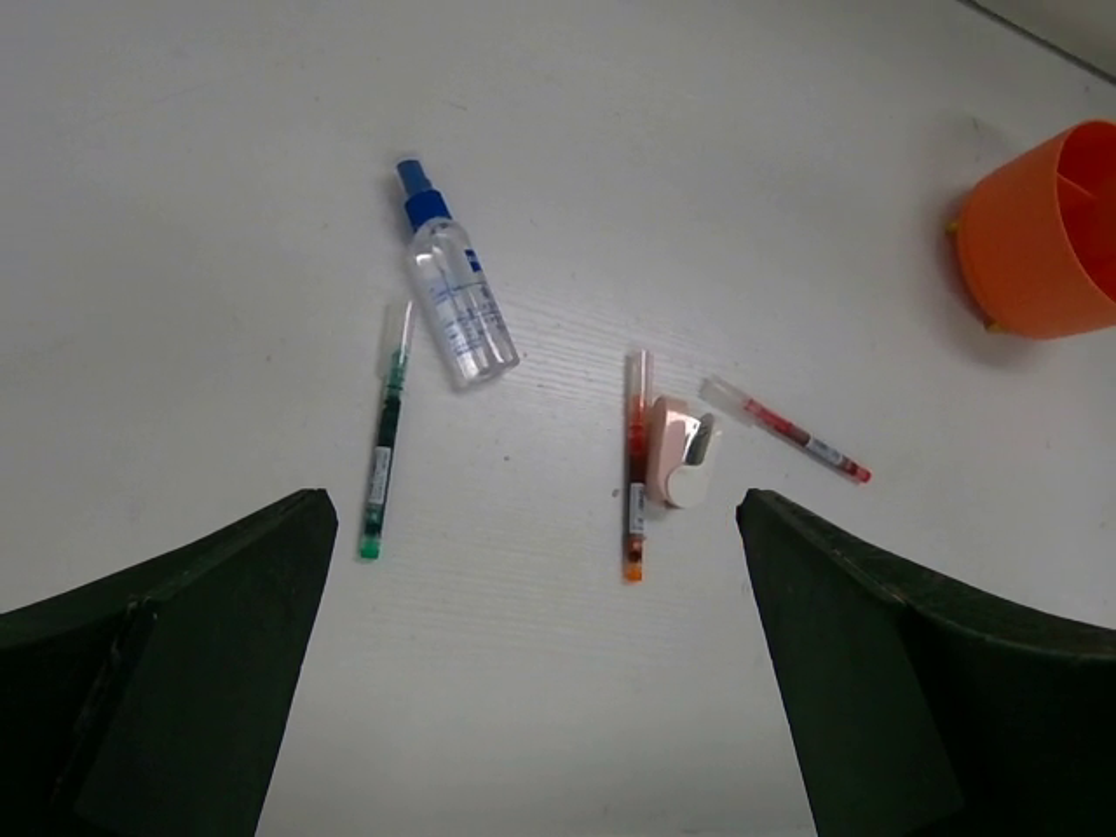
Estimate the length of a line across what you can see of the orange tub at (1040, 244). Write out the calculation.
Real span ~ 13.7 cm
Edges: (1031, 150), (1031, 337)
Span in pixels = 337 - 150 = 187 px
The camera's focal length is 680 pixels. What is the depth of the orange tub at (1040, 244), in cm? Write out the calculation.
Depth = focal length * real span / span in pixels = 680 * 13.7 / 187 = 49.8 cm
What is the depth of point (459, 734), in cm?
35.7
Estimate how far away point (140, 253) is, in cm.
33.5
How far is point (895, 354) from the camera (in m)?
0.51
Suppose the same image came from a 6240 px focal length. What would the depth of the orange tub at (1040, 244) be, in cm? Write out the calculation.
Depth = focal length * real span / span in pixels = 6240 * 13.7 / 187 = 457.2 cm
